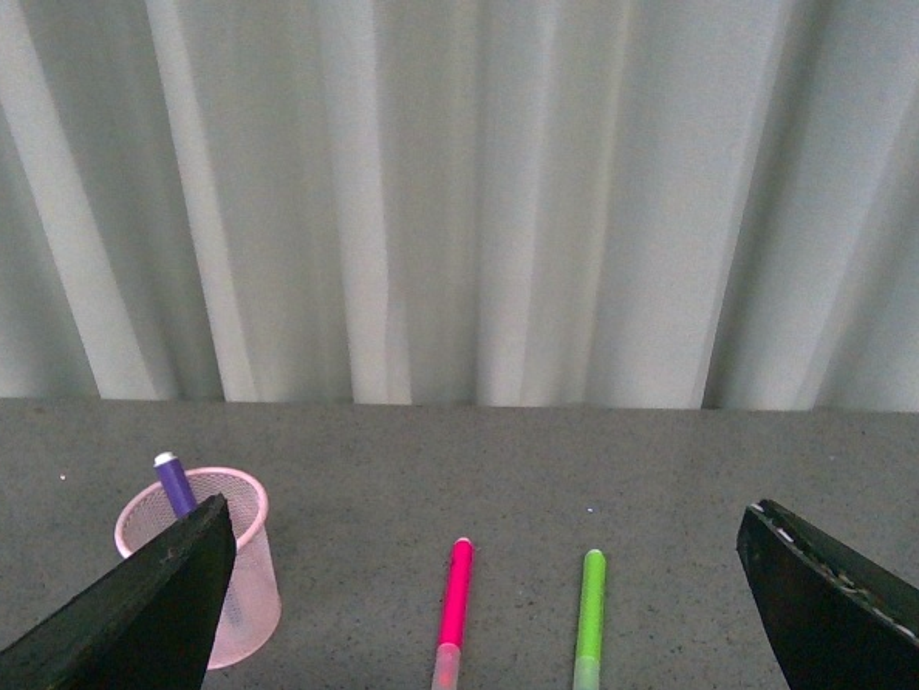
Query: If the camera were pointing due north, would the pink pen at (461, 557) be west or east of the purple pen at (172, 478)?
A) east
B) west
Result: A)
Query: If the goal is to get the pink cup farther from the photo's vertical midline, should I tap its left or right side?
A) right
B) left
Result: A)
Query: If the wrist camera were remounted upside down, on which side of the pink cup would the gripper show up in its photos, right or left?
A) right
B) left
Result: B)
Query: As a shutter curtain closes across the frame starting from the left, which is hidden last, the purple pen at (172, 478) or the pink pen at (461, 557)?
A) the pink pen
B) the purple pen
Result: A)
Query: If the picture loses rows of pixels from its bottom, does the purple pen at (172, 478) outlast the pink cup?
A) no
B) yes
Result: B)
